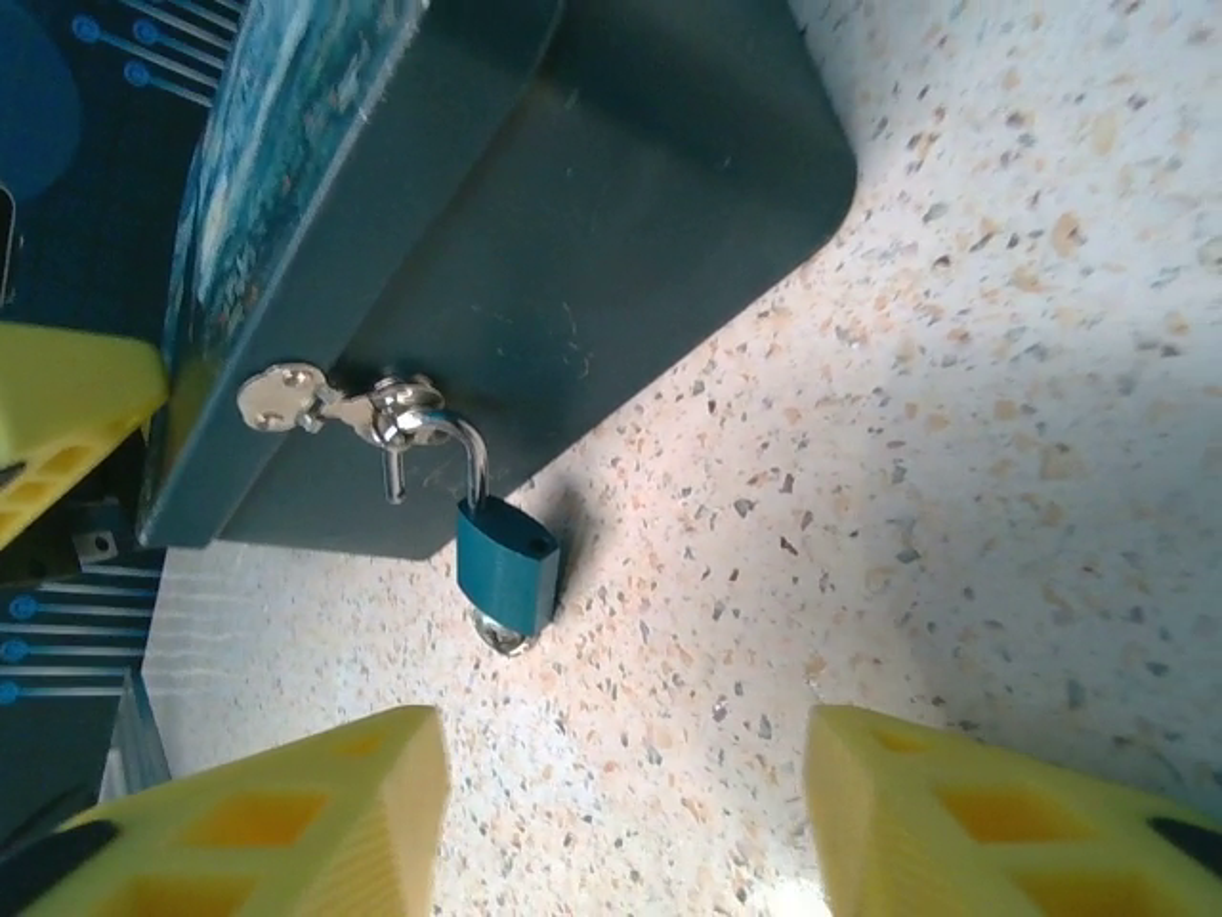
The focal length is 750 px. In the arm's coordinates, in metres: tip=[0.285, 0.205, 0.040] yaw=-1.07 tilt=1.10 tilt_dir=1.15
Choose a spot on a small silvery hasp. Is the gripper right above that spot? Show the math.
Small silvery hasp: at (392, 409)
Going straight down, the gripper lands at: (792, 739)
Gap right in the image: about -0.050 m
Gap up in the image: about 0.058 m
Image right, in the arm's axes = (cos(yaw), sin(yaw)) = (cos(-1.07), sin(-1.07)) = (0.480, -0.877)
Image up, in the arm's axes = (-sin(yaw), cos(yaw)) = (0.877, 0.480)
Move = gap right * image right + gap up * image up = -0.050 * (0.480, -0.877) + 0.058 * (0.877, 0.480) = (0.027, 0.072) m
New position = tip + move = (0.285, 0.205) + (0.027, 0.072) = (0.312, 0.277) m
Length of the move = sqrt(0.027^2 + 0.072^2) = 0.077 m
Lined up (within 0.02 m)? 0.077 >= 0.02, so no
